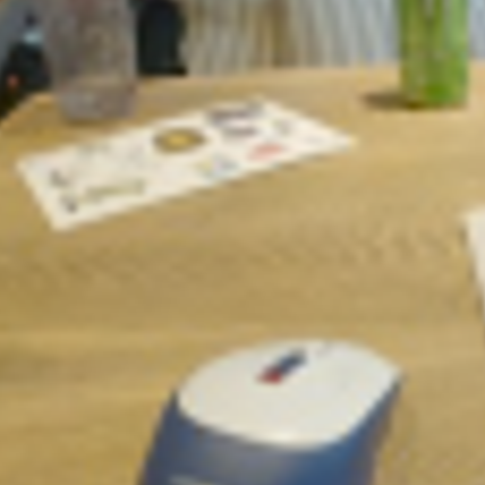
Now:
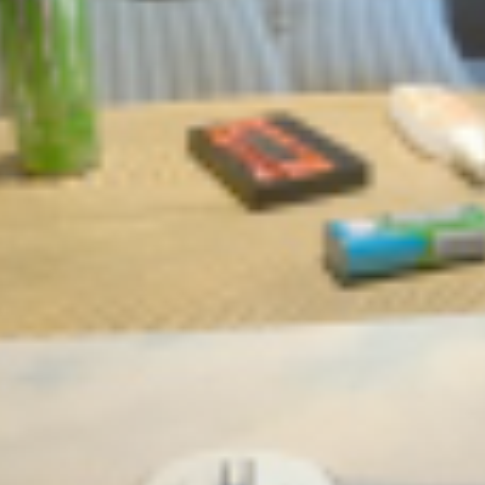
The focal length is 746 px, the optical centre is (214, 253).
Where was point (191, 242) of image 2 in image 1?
out of view
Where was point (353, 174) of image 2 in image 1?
out of view
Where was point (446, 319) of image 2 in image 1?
out of view
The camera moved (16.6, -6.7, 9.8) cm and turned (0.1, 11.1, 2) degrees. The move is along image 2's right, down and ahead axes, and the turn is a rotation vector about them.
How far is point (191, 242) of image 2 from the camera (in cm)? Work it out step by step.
In image 1: out of view, so can't triangulate
Depth ≈ 39.5 cm
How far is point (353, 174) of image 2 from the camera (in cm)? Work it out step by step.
In image 1: out of view, so can't triangulate
Depth ≈ 43.9 cm
